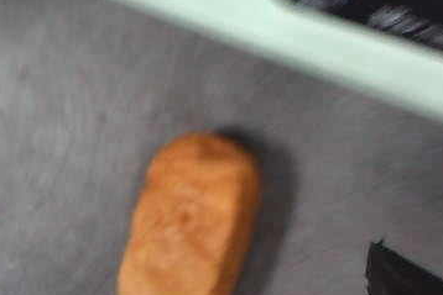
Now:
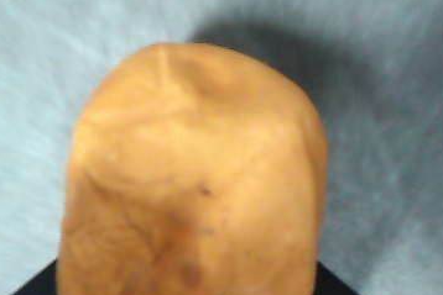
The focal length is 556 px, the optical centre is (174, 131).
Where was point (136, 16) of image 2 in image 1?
[177, 120]
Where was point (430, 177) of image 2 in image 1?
[314, 194]
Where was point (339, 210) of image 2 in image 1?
[272, 212]
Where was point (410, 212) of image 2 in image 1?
[306, 213]
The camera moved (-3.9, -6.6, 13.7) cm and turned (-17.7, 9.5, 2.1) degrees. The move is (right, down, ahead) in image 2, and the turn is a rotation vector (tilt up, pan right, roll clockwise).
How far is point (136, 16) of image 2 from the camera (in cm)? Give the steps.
Match in image 1: (177, 120)
Lens distortion: small
Without the rotation = (177, 120) rotated by (17.7, -9.5, -2.1) degrees = (77, -59)
Shift in y = -59 - 16 = -75 px
Pixels from centre = -59 - 131 = -190 px
Depth = (focal length * move down - pixels from centre * move ahead) / shift = (556 * (-6.6) - (-190) * 13.7) / (-75) = (-3669.6 - (-2603)) / (-75) = -1066.6 / (-75) = 14.2 cm
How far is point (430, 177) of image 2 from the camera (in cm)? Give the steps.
Match in image 1: (314, 194)
Lens distortion: small
Without the rotation = (314, 194) rotated by (17.7, -9.5, -2.1) degrees = (219, 17)
Shift in x = 219 - 430 = -211 px
Pixels from centre = 219 - 174 = 45 px
Depth = (focal length * move right - pixels from centre * move ahead) / shift = (556 * (-3.9) - 45 * 13.7) / (-211) = (-2168.4 - 616.5) / (-211) = -2784.9 / (-211) = 13.2 cm
